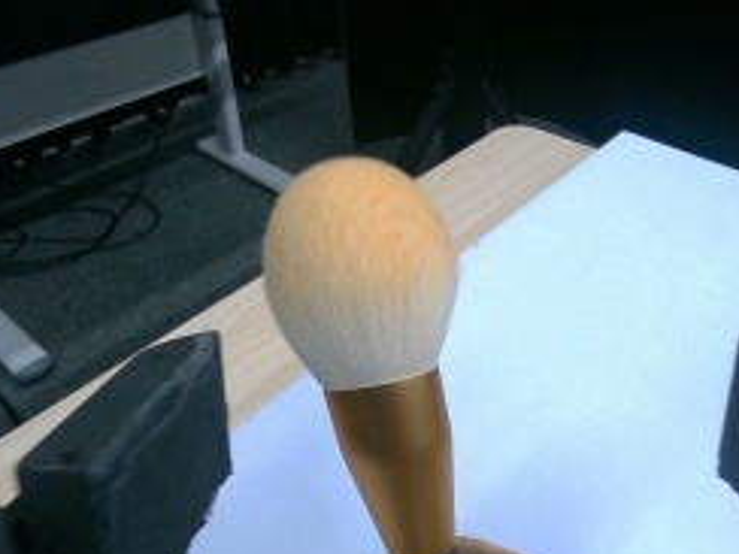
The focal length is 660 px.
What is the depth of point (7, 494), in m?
0.298
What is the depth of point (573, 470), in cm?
28.5
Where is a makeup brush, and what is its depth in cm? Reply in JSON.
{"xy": [358, 249], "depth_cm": 14.1}
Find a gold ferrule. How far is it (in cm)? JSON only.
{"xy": [389, 416], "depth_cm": 15.0}
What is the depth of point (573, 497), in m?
0.275
